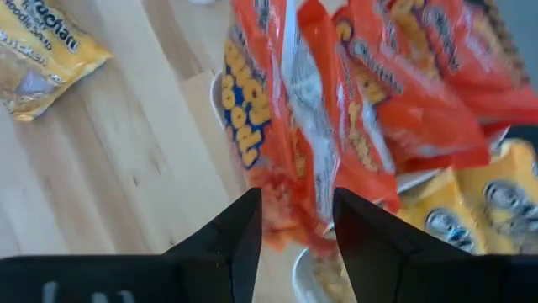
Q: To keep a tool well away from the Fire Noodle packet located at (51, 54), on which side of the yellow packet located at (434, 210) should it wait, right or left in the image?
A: right
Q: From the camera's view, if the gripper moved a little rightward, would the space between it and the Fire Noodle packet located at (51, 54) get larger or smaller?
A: larger
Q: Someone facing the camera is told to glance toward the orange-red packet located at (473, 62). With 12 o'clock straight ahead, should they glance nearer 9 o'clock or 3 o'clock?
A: 9 o'clock
